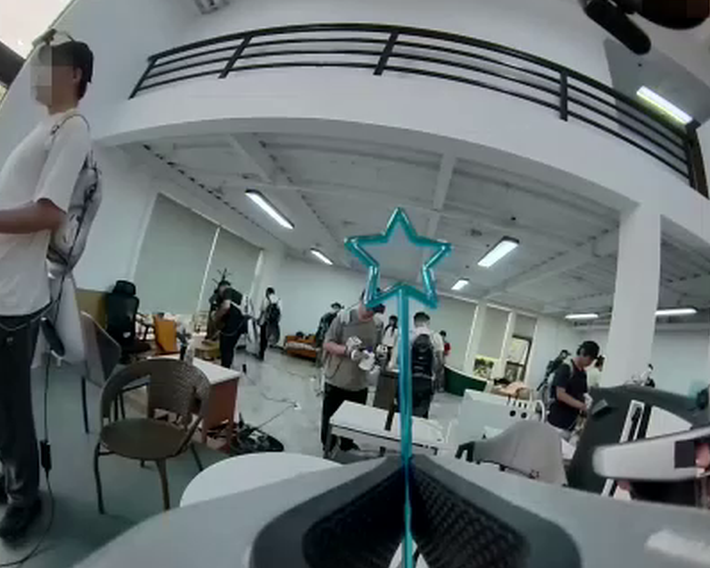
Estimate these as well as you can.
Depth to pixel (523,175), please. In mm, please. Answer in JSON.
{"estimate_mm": 2052}

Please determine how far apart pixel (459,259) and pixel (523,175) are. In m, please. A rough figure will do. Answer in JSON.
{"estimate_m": 2.46}

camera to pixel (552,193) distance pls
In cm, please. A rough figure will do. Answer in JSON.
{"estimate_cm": 209}

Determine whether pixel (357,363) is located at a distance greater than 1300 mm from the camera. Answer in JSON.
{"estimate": true}

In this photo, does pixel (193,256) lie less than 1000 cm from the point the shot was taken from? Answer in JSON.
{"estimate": true}

